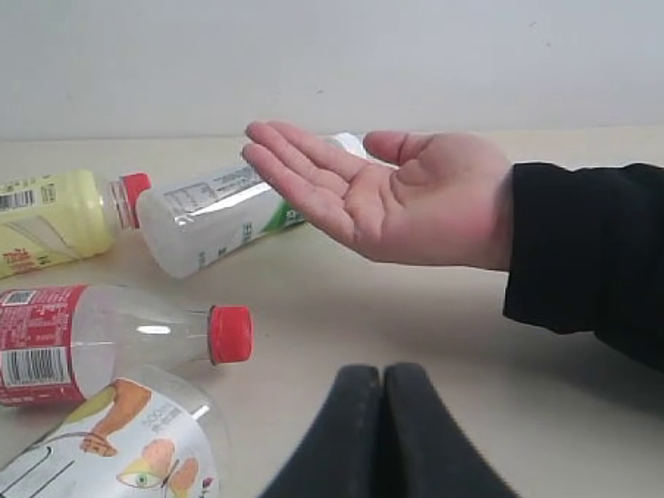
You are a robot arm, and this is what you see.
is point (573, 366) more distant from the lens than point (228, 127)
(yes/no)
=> no
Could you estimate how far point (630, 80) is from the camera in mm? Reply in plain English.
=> The depth is 636mm.
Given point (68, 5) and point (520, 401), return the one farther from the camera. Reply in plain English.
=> My answer is point (68, 5).
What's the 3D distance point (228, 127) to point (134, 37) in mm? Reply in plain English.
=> Approximately 118mm.
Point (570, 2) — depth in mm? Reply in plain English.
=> Roughly 604mm.
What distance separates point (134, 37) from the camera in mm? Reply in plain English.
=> Approximately 683mm.
